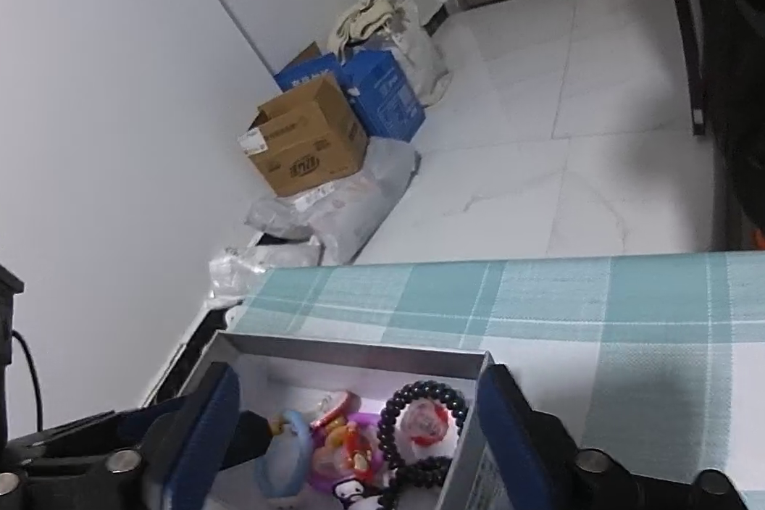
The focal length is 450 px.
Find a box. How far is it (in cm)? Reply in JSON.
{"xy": [306, 138], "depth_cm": 107.4}
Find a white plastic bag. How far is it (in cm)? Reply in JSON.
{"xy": [346, 211], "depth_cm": 106.4}
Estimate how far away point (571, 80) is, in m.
1.18
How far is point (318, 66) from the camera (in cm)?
120.3
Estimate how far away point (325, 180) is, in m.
1.14
